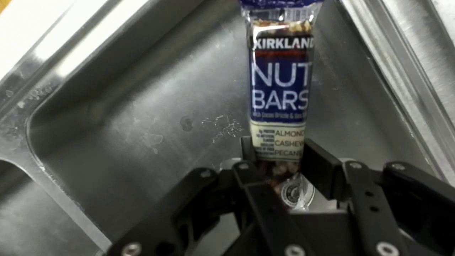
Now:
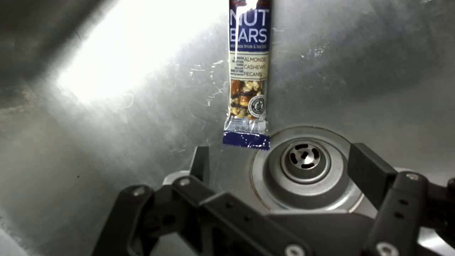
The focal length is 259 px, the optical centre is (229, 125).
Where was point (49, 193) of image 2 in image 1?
[114, 203]
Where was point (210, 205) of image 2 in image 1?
on the gripper
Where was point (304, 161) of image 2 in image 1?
hidden
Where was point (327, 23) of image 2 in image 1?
hidden
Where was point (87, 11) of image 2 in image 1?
[134, 85]
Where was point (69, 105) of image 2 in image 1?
[117, 143]
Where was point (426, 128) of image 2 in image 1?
[344, 155]
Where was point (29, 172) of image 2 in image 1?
[102, 190]
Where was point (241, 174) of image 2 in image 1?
hidden
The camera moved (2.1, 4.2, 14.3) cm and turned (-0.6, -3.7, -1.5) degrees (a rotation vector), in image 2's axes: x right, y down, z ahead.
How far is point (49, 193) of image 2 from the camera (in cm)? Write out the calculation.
Same point in image 1: (114, 203)
Lens distortion: small
Without the rotation = (114, 203) rotated by (0.6, 3.7, 1.5) degrees = (132, 195)
Parallax in x = 132 - 49 = 83 px
Pixels from centre = 132 - 229 = -97 px
Depth = (focal length * move right - pixels from centre * move ahead) / parallax = (259 * 2.1 - (-97) * 14.3) / 83 = (543.9 - (-1387.1)) / 83 = 1931 / 83 = 23.3 cm
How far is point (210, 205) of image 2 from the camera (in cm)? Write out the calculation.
Same point in image 1: it moves with the camera, so can't triangulate
Estimated depth ≈ 9.1 cm
